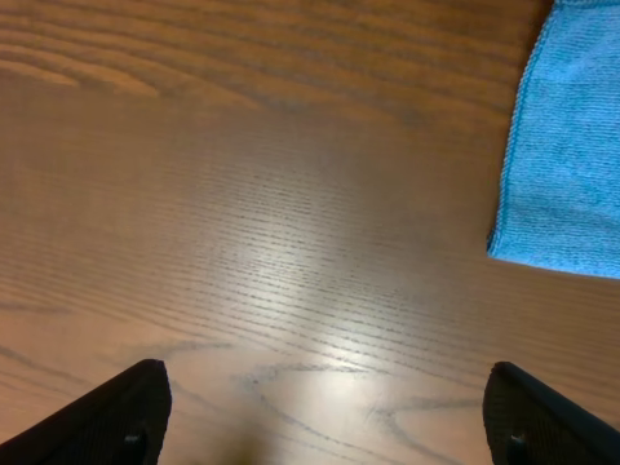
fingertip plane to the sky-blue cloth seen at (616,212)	0.159 m
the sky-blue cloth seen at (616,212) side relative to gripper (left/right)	right
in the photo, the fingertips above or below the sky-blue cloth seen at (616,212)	below
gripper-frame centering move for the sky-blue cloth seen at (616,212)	right by 0.177 m, down by 0.026 m
